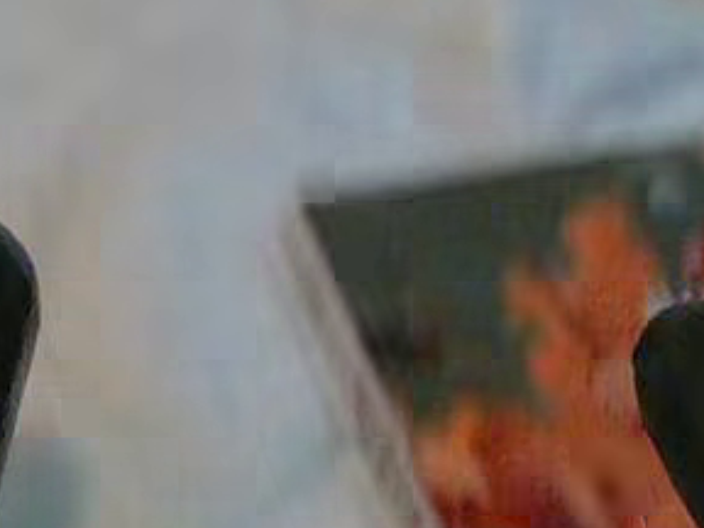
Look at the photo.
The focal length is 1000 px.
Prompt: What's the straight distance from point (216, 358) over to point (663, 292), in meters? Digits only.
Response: 0.077

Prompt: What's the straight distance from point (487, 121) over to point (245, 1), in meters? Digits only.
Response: 0.054

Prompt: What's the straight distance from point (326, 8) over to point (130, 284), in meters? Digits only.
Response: 0.083

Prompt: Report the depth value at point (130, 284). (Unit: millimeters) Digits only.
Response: 148

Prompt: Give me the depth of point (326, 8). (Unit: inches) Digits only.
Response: 8.0

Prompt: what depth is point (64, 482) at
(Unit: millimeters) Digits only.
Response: 125

